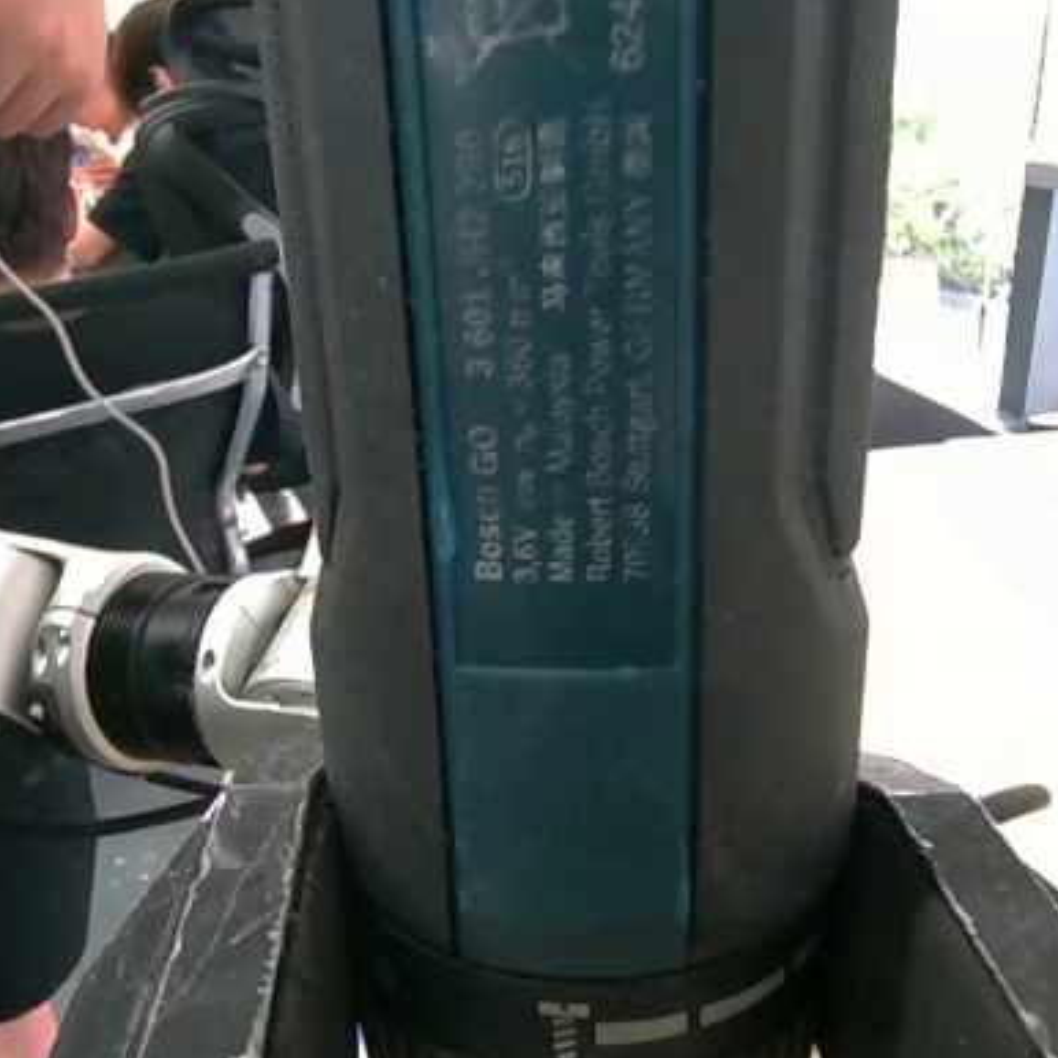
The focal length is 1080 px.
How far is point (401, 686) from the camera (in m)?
0.066
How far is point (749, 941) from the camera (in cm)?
7.1
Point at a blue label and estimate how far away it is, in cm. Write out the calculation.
Location: (544, 102)
Endpoints: (428, 483), (694, 483)
Size in the image = 694 − 428 = 266 px
Real size ≈ 1.5 cm
Depth = focal length × real size ÷ size in the image = 1080 × 1.5 ÷ 266 = 6.1 cm
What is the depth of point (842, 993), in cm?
8.1
